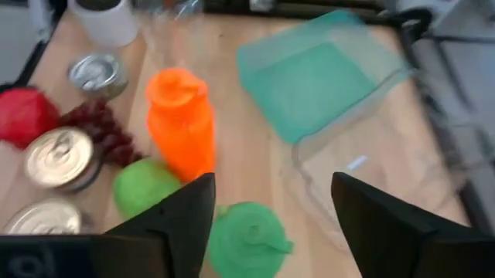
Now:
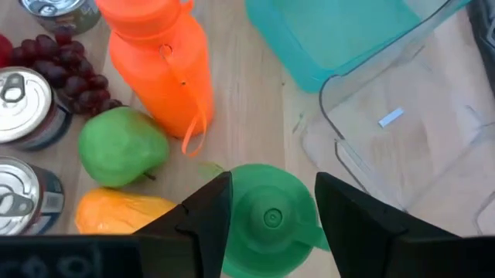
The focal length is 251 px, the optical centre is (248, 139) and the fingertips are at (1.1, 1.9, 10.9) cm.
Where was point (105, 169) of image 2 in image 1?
[135, 206]
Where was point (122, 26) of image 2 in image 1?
[161, 110]
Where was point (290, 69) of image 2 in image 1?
[275, 127]
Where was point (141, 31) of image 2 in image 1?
[173, 113]
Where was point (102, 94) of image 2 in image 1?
[130, 148]
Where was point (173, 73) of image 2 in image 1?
[190, 138]
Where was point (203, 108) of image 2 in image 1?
[209, 160]
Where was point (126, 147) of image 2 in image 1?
[151, 190]
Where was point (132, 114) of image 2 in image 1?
[156, 165]
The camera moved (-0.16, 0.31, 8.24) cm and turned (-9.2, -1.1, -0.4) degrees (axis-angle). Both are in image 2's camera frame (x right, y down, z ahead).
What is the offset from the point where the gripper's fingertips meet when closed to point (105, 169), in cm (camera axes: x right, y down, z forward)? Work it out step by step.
Same point in image 1: (135, 206)
Lens distortion: small
With the camera's turn undone = (135, 206) rotated by (9.2, 1.1, 0.4) degrees = (144, 163)
Shift in x = 144 - 105 = 39 px
Pixels from centre = 144 - 248 = -104 px
Depth = (focal length * move right - pixels from centre * move ahead) / shift = (251 * (-0.16) - (-104) * 8.24) / 39 = (-40.16 - (-856.96)) / 39 = 816.8 / 39 = 20.9 cm
Right of the camera = (x - centre x) * depth / focal length = (105 - 248) * 20.9 / 251 = -11.9 cm
Down from the camera = (y - centre y) * depth / focal length = (169 - 139) * 20.9 / 251 = 2.5 cm
From the fingertips = (right, down, depth) - fingertips = (-11.9, 2.5, 20.9) - (1.1, 1.9, 10.9) = (-13.0, 0.6, 10.0) cm
If I closed now, would that point be between the fingertips? no
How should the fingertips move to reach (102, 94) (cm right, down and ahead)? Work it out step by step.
Same point in image 1: (130, 148)
Lens distortion: small
With the camera's turn undone = (130, 148) rotated by (9.2, 1.1, 0.4) degrees = (135, 107)
Shift in x = 135 - 102 = 33 px
Pixels from centre = 135 - 248 = -113 px
Depth = (focal length * move right - pixels from centre * move ahead) / shift = (251 * (-0.16) - (-113) * 8.24) / 33 = (-40.16 - (-931.12)) / 33 = 890.96 / 33 = 27.0 cm
Right of the camera: about -15.9 cm
Down from the camera: about -4.9 cm
From the fingertips = (right, down, depth) - fingertips = (-15.9, -4.9, 27.0) - (1.1, 1.9, 10.9) = (-17.0, -6.8, 16.1) cm
If I closed now, would that point be between the fingertips? no
